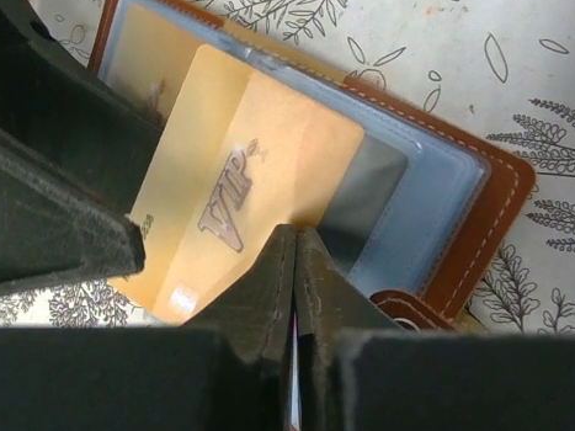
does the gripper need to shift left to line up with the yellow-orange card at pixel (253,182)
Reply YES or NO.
YES

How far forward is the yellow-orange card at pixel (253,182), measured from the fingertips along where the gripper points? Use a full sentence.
Projected onto the approach axis, the distance from the fingertips to the yellow-orange card at pixel (253,182) comes to 1.6 centimetres.

